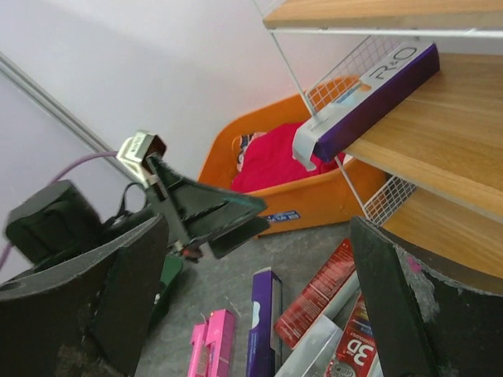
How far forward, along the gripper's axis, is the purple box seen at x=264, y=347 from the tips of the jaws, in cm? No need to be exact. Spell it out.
Four centimetres.
